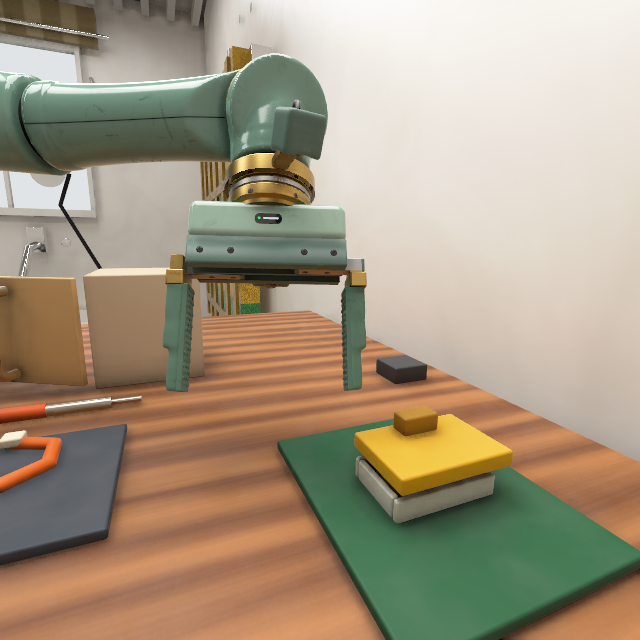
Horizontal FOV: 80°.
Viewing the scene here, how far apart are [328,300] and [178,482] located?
2.577ft

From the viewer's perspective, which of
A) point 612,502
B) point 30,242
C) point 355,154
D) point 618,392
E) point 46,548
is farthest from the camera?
point 30,242

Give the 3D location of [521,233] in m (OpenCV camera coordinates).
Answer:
(0.249, -0.107, 0.472)

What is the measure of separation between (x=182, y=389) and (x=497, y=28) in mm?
570

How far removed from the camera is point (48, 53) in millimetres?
2563

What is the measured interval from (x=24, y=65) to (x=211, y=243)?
336.8 centimetres

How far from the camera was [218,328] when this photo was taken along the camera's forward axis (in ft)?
2.66

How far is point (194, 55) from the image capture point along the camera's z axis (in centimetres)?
289.9

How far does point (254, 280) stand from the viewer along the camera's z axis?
0.30 meters

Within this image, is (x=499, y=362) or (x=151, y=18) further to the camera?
(x=151, y=18)

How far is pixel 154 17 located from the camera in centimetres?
276.1

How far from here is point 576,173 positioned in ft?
1.33

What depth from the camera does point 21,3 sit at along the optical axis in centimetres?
240.6

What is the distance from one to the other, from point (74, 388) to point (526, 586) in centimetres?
49.9

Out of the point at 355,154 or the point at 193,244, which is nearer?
the point at 193,244

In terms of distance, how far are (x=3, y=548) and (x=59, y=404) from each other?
0.21 m

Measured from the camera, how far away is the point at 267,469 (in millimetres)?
308

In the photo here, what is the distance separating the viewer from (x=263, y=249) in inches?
10.40

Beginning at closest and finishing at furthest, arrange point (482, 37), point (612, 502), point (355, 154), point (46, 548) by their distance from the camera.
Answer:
point (46, 548) → point (612, 502) → point (482, 37) → point (355, 154)

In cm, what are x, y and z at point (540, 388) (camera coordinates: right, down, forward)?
(26.7, 8.3, 46.2)

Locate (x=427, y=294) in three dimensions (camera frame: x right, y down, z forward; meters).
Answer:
(0.182, -0.043, 0.649)

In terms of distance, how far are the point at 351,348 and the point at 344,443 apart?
109mm

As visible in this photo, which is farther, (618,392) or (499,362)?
(499,362)
